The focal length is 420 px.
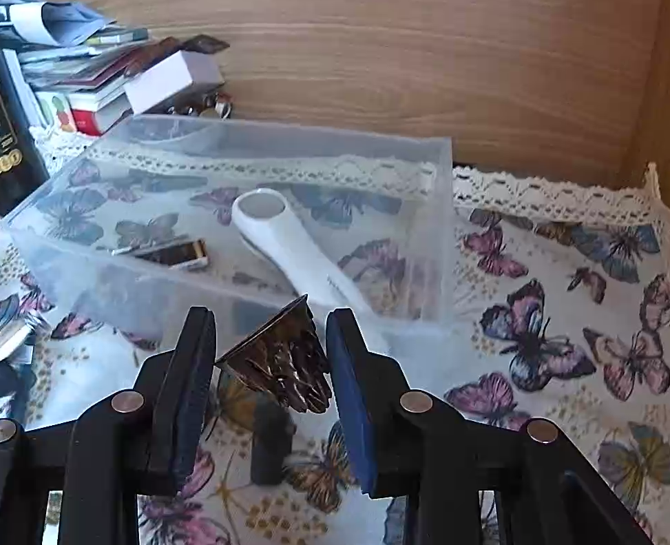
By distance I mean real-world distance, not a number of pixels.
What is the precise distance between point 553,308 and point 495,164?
0.641ft

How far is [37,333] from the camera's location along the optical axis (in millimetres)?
231

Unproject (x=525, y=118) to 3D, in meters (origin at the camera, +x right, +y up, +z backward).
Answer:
(0.189, 0.140, -0.362)

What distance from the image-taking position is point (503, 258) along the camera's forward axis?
293 millimetres

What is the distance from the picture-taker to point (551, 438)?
73 mm

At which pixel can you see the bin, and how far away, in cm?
[443, 231], 20.4 cm

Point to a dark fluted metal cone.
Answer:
(281,358)

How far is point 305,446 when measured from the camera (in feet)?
0.654

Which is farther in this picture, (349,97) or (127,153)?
(349,97)

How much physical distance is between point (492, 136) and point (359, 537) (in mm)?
359

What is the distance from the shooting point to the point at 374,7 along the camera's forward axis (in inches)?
12.62

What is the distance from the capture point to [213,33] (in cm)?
36.0

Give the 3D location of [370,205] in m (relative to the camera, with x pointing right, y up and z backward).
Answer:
(0.028, 0.052, -0.335)

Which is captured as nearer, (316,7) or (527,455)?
(527,455)

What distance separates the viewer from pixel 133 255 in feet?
0.932

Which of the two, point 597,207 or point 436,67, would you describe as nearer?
point 597,207

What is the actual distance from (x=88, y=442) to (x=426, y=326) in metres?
0.127

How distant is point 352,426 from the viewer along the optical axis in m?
0.088

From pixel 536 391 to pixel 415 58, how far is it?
0.293m
